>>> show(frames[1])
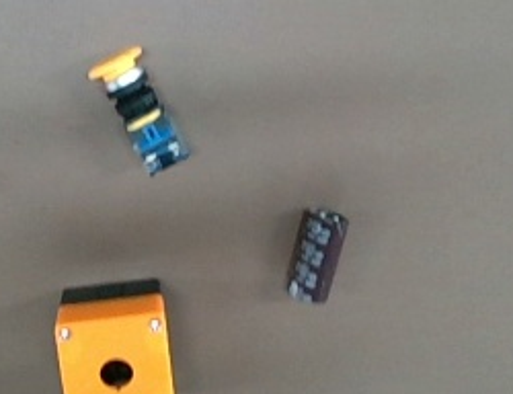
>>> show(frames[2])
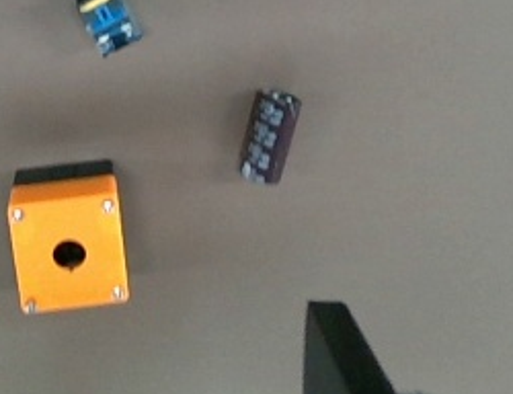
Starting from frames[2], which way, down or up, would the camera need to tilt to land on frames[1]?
up

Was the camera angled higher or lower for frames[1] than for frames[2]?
higher

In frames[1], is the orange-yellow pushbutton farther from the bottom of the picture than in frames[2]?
no

